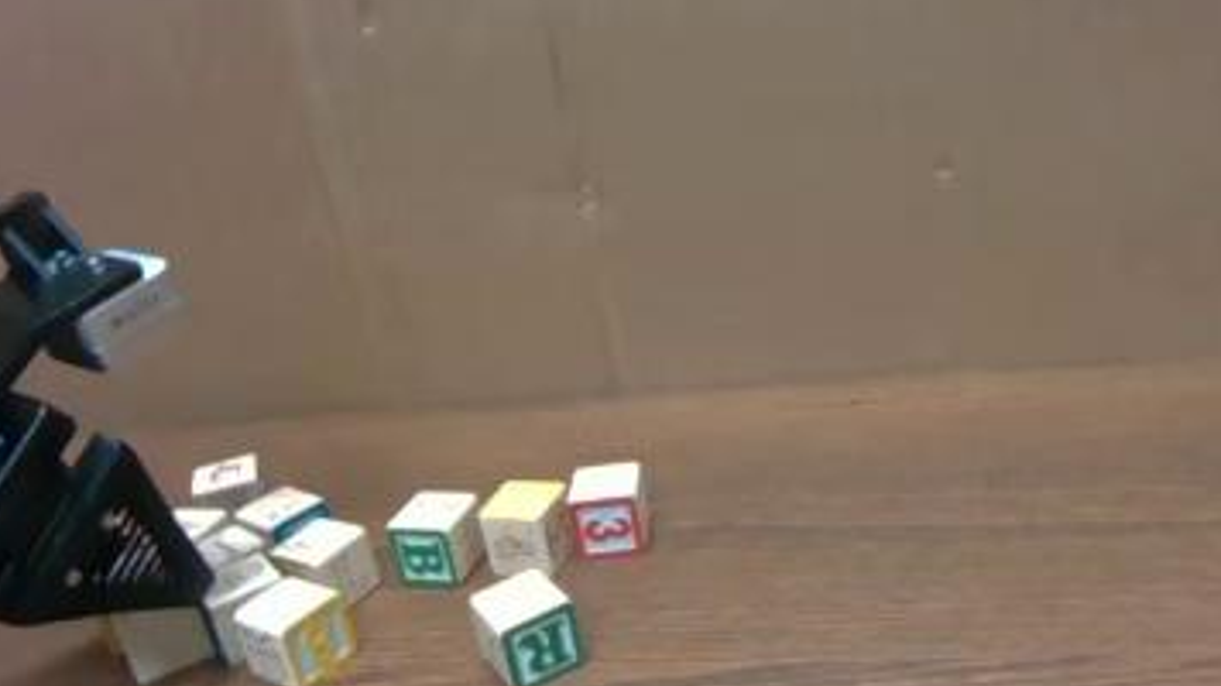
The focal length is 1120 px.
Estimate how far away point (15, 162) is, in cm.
64.9
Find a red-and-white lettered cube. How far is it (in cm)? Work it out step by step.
Pixel: (608, 495)
Opposite edges: (604, 464), (612, 553)
Span in the image = √((612 − 604)² + (553 − 464)²) = 89 px
Real span ≈ 3.9 cm
Depth = focal length × real span / span in the image = 1120 × 3.9 / 89 = 49.1 cm
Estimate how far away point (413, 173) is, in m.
0.614
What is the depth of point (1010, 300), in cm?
59.9
